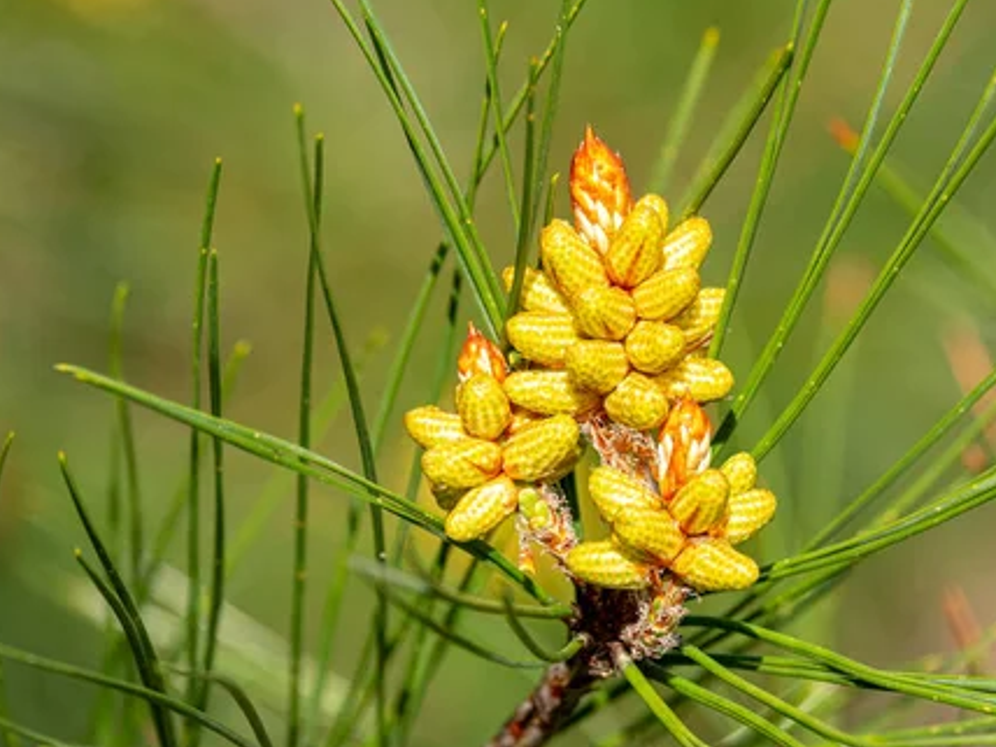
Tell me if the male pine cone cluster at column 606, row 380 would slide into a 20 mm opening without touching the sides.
no
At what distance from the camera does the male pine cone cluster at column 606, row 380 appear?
231 mm
